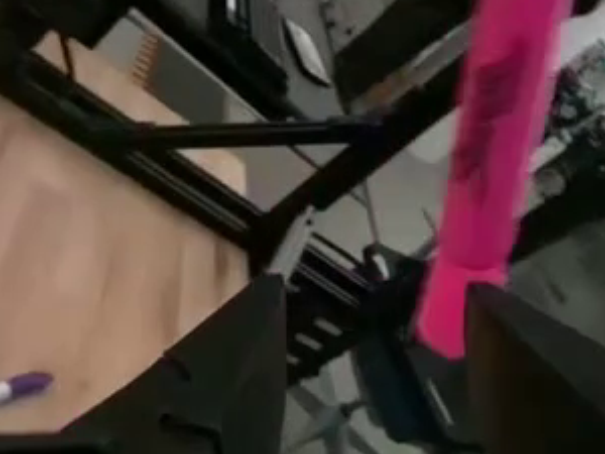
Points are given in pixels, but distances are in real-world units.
Operator: What's the straight distance from point (x=234, y=180) over to point (x=422, y=124)? No need to be exact. Tell me briefly.
Robot: approx 28 cm
Operator: What's the straight distance from point (x=402, y=380) over to point (x=376, y=382)? No need to be exact. Tell me briefly.
Robot: approx 8 cm
Operator: What's the straight distance from point (x=287, y=19) over to point (x=321, y=103)? No need to be exact. Tell me briefly.
Robot: approx 21 cm
Operator: Let me know the depth of point (x=402, y=380). No need to be exact. Tell me briefly.
Robot: 160 cm.
Operator: Give me the range from the camera to point (x=321, y=103). No need to be exact. Answer in a sentence.
Robot: It's 114 cm away.
Operator: Estimate depth: point (x=287, y=19). No need to be exact. Answer in a sentence.
Robot: I'd estimate 123 cm.
